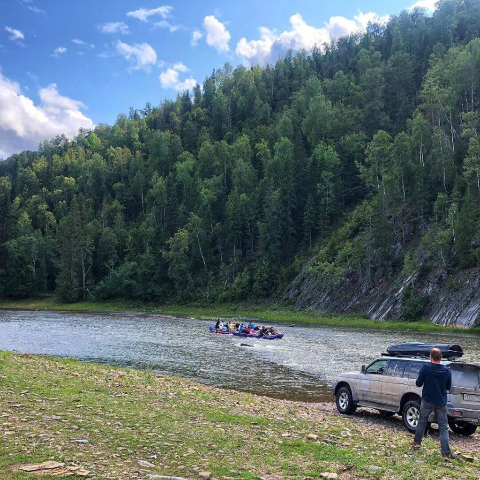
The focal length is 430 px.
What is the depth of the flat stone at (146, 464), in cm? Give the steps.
Edge pixels: (137, 462), (155, 466)
Actual size ≈ 36.5 cm
Apparent size = sqrt((155 - 137)^2 + (466 - 462)^2) = 18 px
Distance = focal length * actual size / apparent size = 430 * 36.5 / 18 = 871.9 cm
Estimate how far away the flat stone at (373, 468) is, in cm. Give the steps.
Edge pixels: (368, 468), (381, 467)
Actual size ≈ 28.0 cm
Apparent size = sqrt((381 - 368)^2 + (468 - 467)^2) = 13 px
Distance = focal length * actual size / apparent size = 430 * 28.0 / 13 = 926.2 cm
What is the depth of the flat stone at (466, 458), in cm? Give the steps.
Edge pixels: (456, 454), (473, 458)
Actual size ≈ 44.9 cm
Apparent size = sqrt((473 - 456)^2 + (458 - 454)^2) = 17 px
Distance = focal length * actual size / apparent size = 430 * 44.9 / 17 = 1135.7 cm
